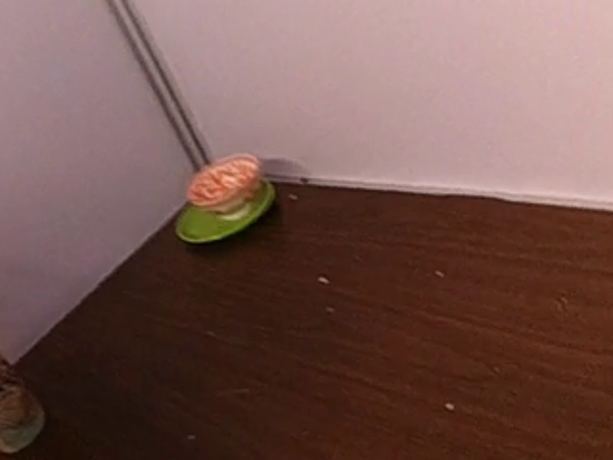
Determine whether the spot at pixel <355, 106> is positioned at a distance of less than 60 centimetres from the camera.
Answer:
no
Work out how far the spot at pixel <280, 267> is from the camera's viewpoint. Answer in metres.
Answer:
around 0.786 metres
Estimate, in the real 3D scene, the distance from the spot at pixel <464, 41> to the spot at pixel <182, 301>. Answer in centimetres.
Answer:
around 45.7 centimetres
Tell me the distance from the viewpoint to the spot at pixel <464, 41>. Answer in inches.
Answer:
around 26.7 inches
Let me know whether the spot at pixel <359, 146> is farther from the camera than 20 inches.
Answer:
yes
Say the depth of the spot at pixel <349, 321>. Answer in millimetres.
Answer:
around 663 millimetres
